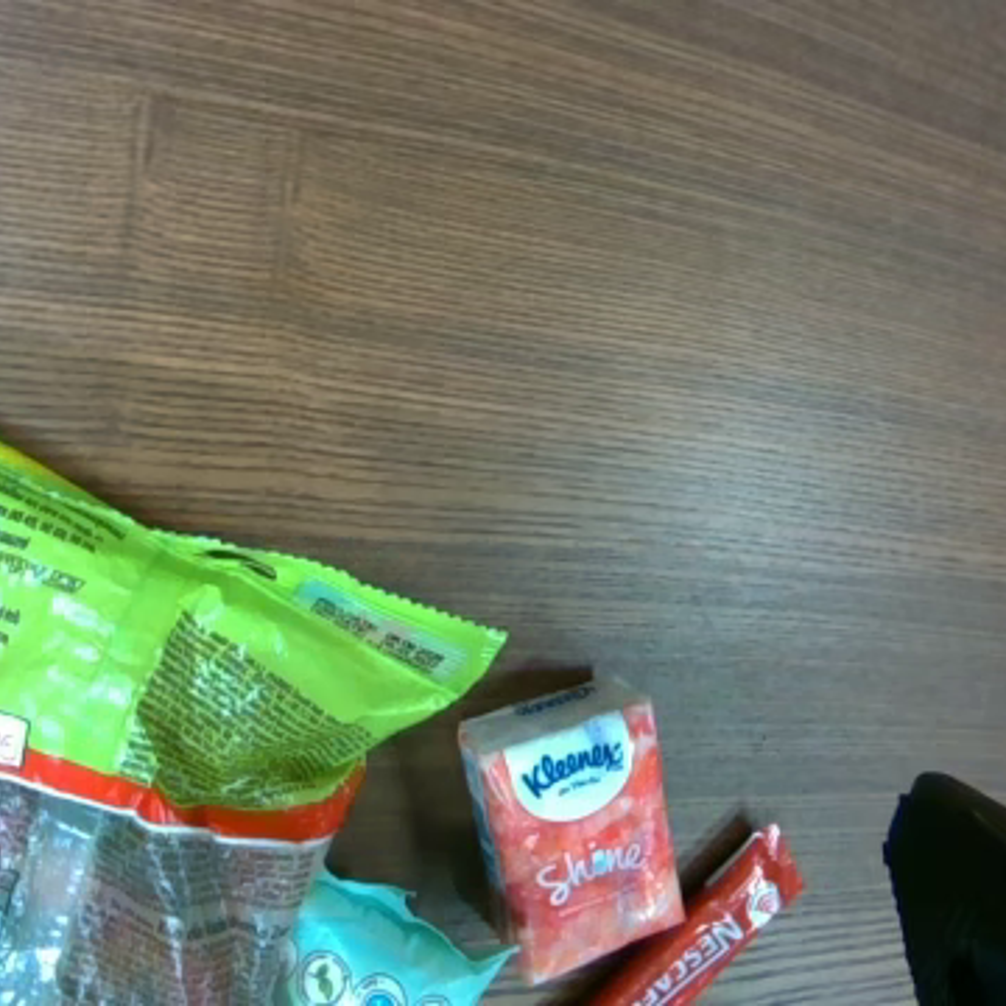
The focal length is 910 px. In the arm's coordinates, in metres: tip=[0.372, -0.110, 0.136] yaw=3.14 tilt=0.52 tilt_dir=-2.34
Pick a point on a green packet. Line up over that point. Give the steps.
Green packet: pixel (99, 658)
Where the gripper would land: (256, 616)
Gap right in the image ≈ -0.032 m
Gap up in the image ≈ -0.005 m
Image right, in the arm's axes = (cos(yaw), sin(yaw)) = (cos(3.14), sin(3.14)) = (-1.000, 0.002)
Image up, in the arm's axes = (-sin(yaw), cos(yaw)) = (-0.002, -1.000)
Move = gap right × image right + gap up × image up = -0.032 × (-1.000, 0.002) + (-0.005) × (-0.002, -1.000) = (0.032, 0.005) m
New position = tip + move = (0.372, -0.110) + (0.032, 0.005) = (0.404, -0.105) m
Distance to move = √(0.032² + 0.005²) = 0.032 m
Lined up before moving (within 0.02 m)? 0.032 ≥ 0.02, so no
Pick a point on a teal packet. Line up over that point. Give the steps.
Teal packet: pixel (373, 954)
Where the gripper would land: (256, 616)
Gap right in the image ≈ 0.031 m
Gap up in the image ≈ -0.093 m
Image right, in the arm's axes = (cos(yaw), sin(yaw)) = (cos(3.14), sin(3.14)) = (-1.000, 0.002)
Image up, in the arm's axes = (-sin(yaw), cos(yaw)) = (-0.002, -1.000)
Move = gap right × image right + gap up × image up = 0.031 × (-1.000, 0.002) + (-0.093) × (-0.002, -1.000) = (-0.031, 0.093) m
New position = tip + move = (0.372, -0.110) + (-0.031, 0.093) = (0.341, -0.017) m
Distance to move = √((-0.031)² + 0.093²) = 0.098 m
Lined up before moving (within 0.02 m)? 0.098 ≥ 0.02, so no
